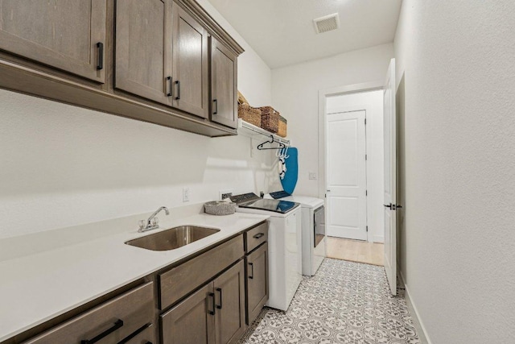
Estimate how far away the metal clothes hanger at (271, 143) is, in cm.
318.9
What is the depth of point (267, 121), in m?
2.670
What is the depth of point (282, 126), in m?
3.174
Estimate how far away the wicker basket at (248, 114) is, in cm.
243.0
